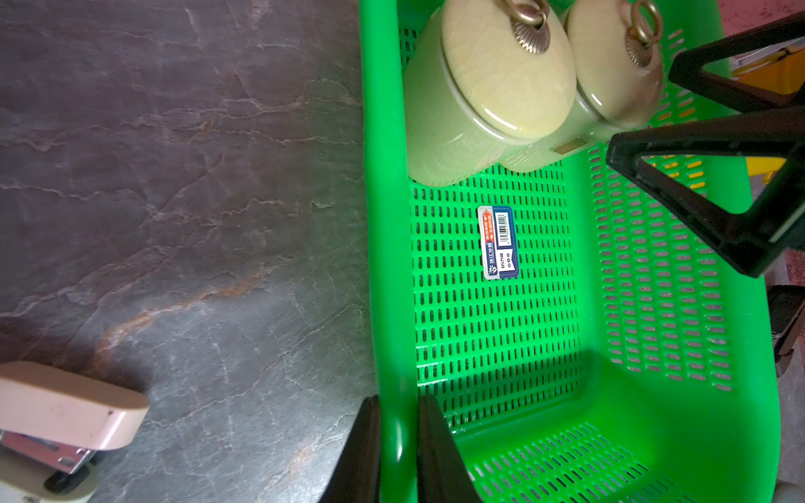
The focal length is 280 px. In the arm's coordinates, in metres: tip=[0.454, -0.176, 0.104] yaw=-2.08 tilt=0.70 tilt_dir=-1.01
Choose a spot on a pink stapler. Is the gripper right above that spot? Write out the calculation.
Pink stapler: pixel (65, 408)
Going straight down, the gripper lands at: (399, 409)
Gap right in the image ~ -0.119 m
Gap up in the image ~ -0.007 m
Image right, in the arm's axes = (cos(yaw), sin(yaw)) = (cos(-2.08), sin(-2.08)) = (-0.487, -0.873)
Image up, in the arm's axes = (-sin(yaw), cos(yaw)) = (0.873, -0.487)
Move = gap right * image right + gap up * image up = -0.119 * (-0.487, -0.873) + (-0.007) * (0.873, -0.487) = (0.052, 0.107) m
Goal = tip + move = (0.454, -0.176) + (0.052, 0.107) = (0.506, -0.069) m
Length of the move = sqrt(0.052**2 + 0.107**2) = 0.119 m
Lined up (within 0.02 m)? 0.119 >= 0.02, so no
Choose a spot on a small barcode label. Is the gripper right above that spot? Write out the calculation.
Small barcode label: pixel (502, 241)
Going straight down, the gripper lands at: (399, 409)
Gap right in the image ~ 0.124 m
Gap up in the image ~ 0.074 m
Image right, in the arm's axes = (cos(yaw), sin(yaw)) = (cos(-2.08), sin(-2.08)) = (-0.487, -0.873)
Image up, in the arm's axes = (-sin(yaw), cos(yaw)) = (0.873, -0.487)
Move = gap right * image right + gap up * image up = 0.124 * (-0.487, -0.873) + 0.074 * (0.873, -0.487) = (0.004, -0.144) m
Goal = tip + move = (0.454, -0.176) + (0.004, -0.144) = (0.458, -0.320) m
Length of the move = sqrt(0.004**2 + (-0.144)**2) = 0.144 m
Lined up (within 0.02 m)? 0.144 >= 0.02, so no
